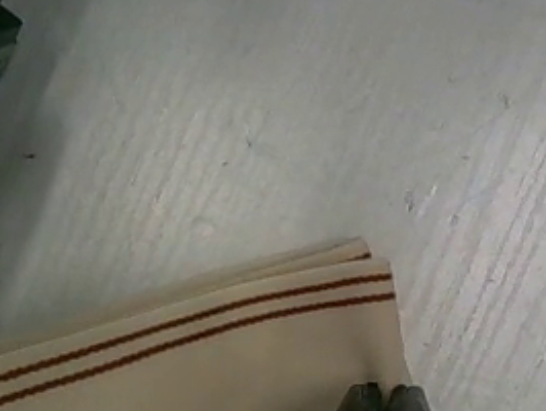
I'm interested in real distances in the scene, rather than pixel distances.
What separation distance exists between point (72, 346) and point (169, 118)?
0.05m

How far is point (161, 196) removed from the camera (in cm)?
16.5

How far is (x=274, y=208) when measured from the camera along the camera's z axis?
0.540 feet

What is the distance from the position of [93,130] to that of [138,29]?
0.02 m

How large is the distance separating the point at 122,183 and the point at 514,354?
87 mm

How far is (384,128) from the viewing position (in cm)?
16.5

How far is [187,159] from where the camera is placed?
0.541 feet

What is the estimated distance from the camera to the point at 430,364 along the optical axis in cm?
16.3

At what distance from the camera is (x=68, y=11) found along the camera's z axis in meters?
0.17

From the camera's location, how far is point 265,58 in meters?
0.17

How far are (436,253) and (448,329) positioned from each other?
16mm

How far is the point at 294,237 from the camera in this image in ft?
0.54

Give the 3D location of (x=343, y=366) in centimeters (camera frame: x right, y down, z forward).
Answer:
(1.4, 3.2, 15.9)

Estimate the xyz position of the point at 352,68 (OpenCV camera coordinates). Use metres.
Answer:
(0.016, -0.028, 0.166)

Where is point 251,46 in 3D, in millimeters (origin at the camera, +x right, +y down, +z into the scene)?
(-4, -31, 166)

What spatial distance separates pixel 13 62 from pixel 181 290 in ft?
0.17

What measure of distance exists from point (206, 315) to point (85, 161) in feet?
0.12

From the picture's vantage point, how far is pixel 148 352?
0.510 ft
